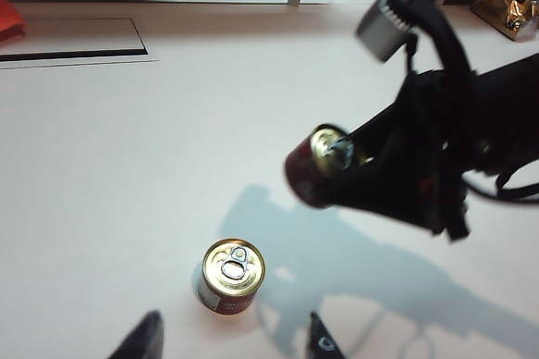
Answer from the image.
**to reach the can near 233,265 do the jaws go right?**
No

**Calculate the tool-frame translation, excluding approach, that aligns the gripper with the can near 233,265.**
Move the gripper 2.8 cm to the left and 17.1 cm down.

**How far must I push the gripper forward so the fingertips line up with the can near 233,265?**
The can near 233,265: 20.3 cm.

